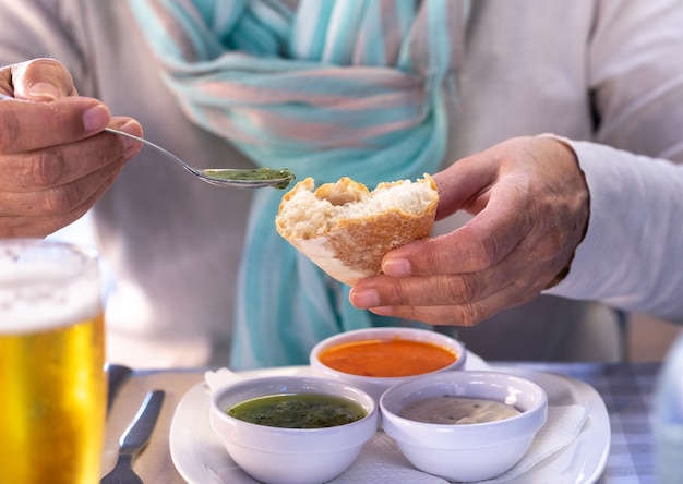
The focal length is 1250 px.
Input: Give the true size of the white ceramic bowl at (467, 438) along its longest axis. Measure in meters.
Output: It measures roughly 0.07 m.
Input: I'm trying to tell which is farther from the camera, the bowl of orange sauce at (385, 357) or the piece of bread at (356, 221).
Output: The farther one is the bowl of orange sauce.
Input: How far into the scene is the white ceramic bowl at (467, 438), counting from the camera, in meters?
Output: I'd say 0.56 m.
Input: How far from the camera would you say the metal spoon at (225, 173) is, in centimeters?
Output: The camera is 62 cm from the metal spoon at (225, 173).
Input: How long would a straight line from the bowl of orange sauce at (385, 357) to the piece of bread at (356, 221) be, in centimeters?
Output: Close to 12 cm.
